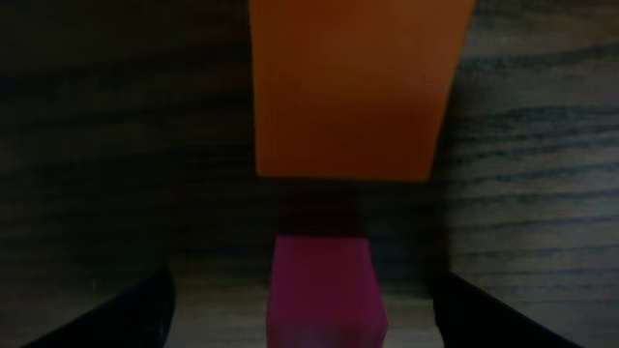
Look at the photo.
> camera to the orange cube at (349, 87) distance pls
The depth is 3.8 cm.
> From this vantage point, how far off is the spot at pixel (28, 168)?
Around 7.6 cm.
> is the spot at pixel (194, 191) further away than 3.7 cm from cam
yes
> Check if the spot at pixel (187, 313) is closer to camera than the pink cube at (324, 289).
no
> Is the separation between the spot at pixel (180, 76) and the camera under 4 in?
yes
